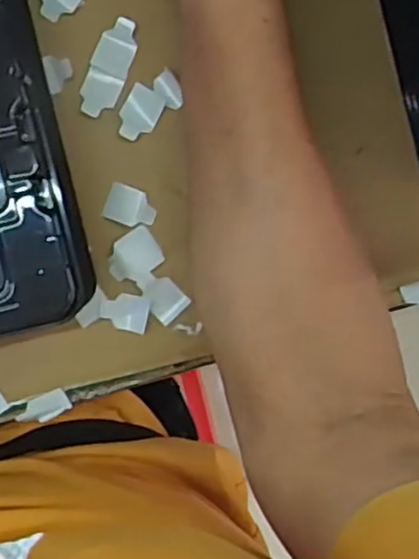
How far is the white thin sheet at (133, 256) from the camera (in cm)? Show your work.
Edge pixels: (112, 275), (158, 243)
Actual size ≈ 2.7 cm
Size in pixels = √((158 − 112)² + (275 − 243)²) = 56 px
Focal length ≈ 680 px
Distance = focal length × actual size ÷ size in pixels = 680 × 2.7 ÷ 56 = 32.8 cm
